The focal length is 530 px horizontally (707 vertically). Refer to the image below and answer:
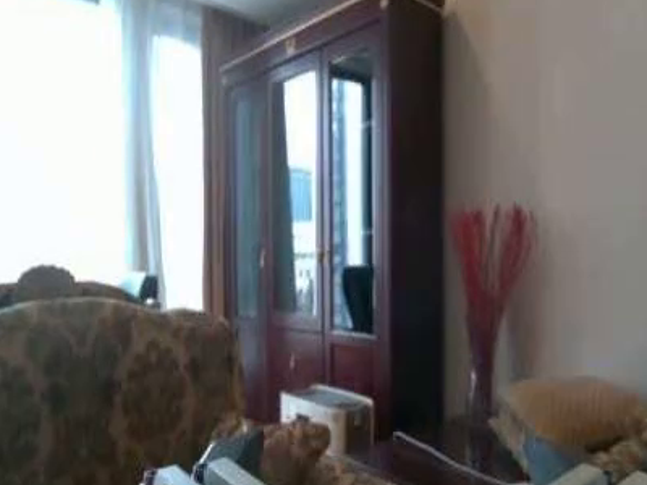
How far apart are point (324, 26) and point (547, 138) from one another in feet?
4.127

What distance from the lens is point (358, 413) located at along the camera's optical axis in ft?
7.363

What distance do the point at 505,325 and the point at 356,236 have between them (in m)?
0.793

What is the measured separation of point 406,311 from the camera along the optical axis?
2505 millimetres

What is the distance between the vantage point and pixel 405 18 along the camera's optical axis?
2.567 metres

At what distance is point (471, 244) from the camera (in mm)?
2323

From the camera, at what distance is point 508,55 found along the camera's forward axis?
8.016 ft

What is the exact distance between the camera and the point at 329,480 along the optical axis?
1.273 meters

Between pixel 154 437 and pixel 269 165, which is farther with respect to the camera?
pixel 269 165

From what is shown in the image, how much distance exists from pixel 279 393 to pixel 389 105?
1.421 m

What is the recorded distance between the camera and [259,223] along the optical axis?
10.812 ft

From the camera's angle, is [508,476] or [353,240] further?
[353,240]

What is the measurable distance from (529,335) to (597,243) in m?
0.430

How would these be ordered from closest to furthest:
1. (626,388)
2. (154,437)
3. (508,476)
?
(154,437) < (508,476) < (626,388)

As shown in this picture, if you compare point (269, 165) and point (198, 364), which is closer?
point (198, 364)

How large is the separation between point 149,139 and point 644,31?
2939mm

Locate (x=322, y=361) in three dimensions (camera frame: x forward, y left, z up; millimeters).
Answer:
(2786, -1, -476)

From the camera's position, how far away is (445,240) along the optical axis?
268.5 centimetres

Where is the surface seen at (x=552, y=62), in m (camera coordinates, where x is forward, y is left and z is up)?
(2.277, -1.010, 0.594)

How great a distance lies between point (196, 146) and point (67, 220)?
3.068ft

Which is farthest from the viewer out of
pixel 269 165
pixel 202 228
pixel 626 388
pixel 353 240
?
pixel 202 228

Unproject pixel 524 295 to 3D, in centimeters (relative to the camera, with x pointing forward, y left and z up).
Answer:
(235.0, -92.6, -18.2)

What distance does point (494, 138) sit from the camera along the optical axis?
2.496 meters
